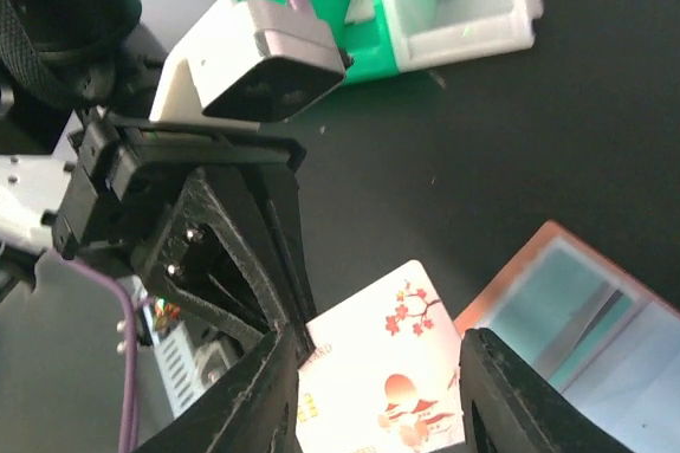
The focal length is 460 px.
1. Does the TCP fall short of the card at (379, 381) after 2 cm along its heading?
yep
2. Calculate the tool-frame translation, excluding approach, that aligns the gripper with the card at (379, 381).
0.1 cm to the right and 5.1 cm down
